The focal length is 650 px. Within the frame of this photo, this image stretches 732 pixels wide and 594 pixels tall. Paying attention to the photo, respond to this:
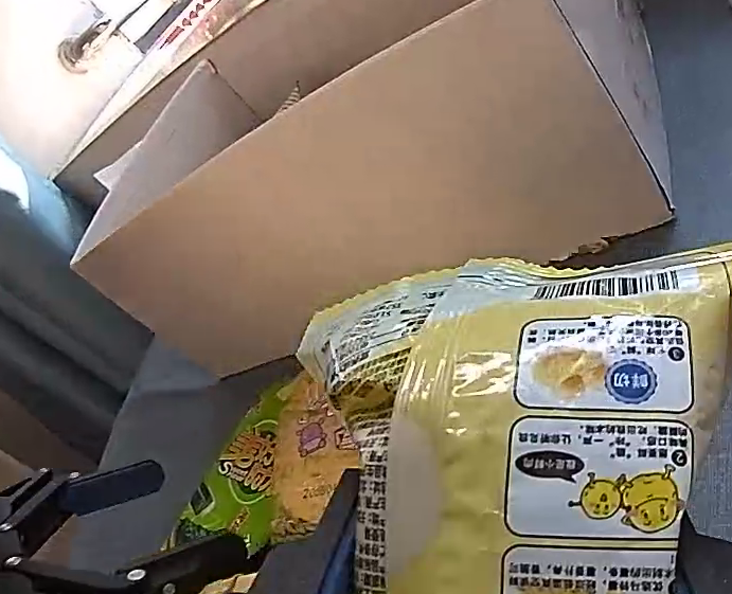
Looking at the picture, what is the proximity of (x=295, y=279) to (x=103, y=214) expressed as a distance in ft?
0.472

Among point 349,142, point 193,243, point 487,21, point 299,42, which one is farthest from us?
point 299,42

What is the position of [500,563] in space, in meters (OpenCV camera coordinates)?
(0.019, 0.040, 0.089)

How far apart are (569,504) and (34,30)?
3.252ft

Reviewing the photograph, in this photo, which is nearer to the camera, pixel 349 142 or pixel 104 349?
pixel 349 142

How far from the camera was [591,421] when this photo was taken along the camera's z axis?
90mm

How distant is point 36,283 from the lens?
0.711m

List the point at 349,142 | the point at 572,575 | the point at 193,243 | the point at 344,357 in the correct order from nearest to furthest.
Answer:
the point at 572,575 < the point at 344,357 < the point at 349,142 < the point at 193,243

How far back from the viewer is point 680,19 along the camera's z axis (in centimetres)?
32.3

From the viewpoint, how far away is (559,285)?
0.114m

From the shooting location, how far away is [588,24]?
208 mm

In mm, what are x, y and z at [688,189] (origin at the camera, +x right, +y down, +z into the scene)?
(131, -46, 244)

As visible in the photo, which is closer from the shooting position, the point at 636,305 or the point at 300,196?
the point at 636,305

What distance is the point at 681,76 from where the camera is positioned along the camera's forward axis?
0.953ft

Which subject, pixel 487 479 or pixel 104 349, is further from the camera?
pixel 104 349

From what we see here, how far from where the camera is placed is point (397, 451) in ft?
0.345

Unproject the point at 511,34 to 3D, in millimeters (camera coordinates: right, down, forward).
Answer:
(44, -85, 194)

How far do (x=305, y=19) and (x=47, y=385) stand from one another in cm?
63.9

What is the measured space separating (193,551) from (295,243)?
0.451 feet

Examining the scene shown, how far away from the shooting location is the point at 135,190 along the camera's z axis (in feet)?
1.279

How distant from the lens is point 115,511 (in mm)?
401

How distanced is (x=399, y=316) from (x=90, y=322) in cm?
71.0
